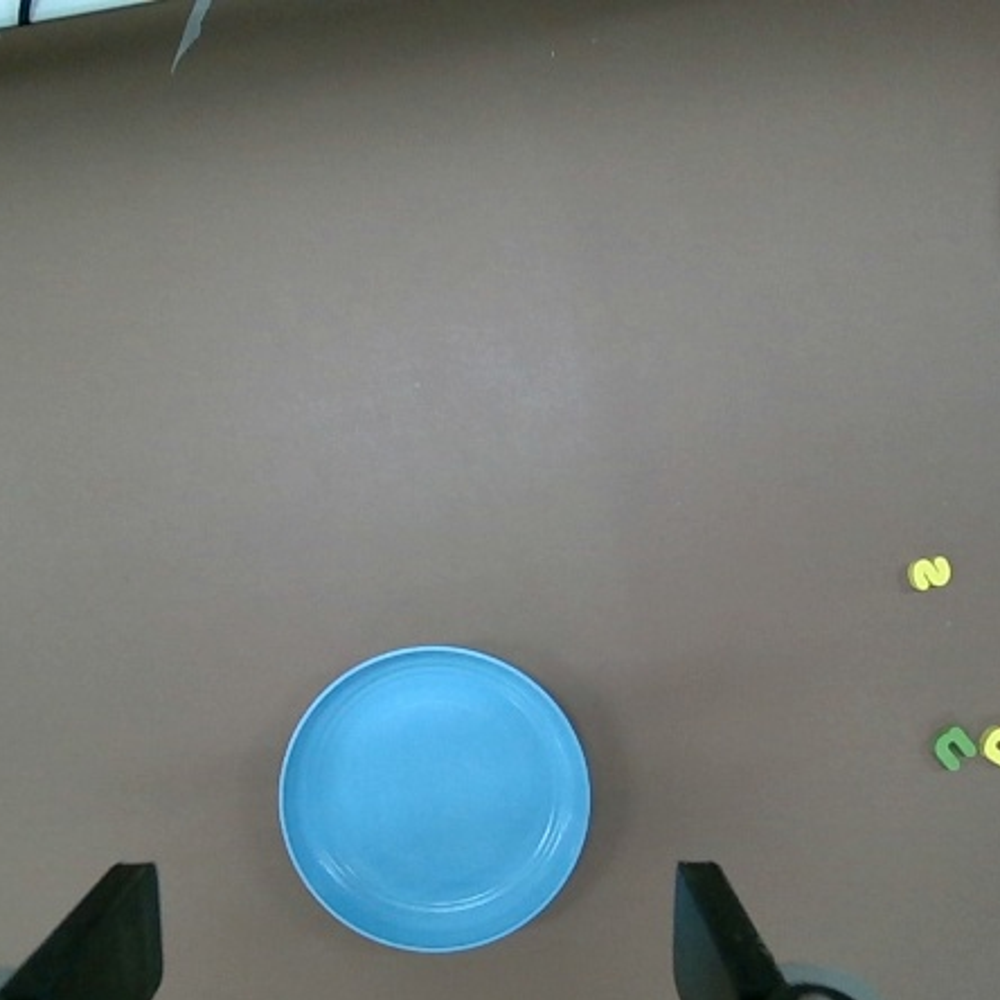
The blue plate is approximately 19.8 cm in width.
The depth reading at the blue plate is 57.1 cm.
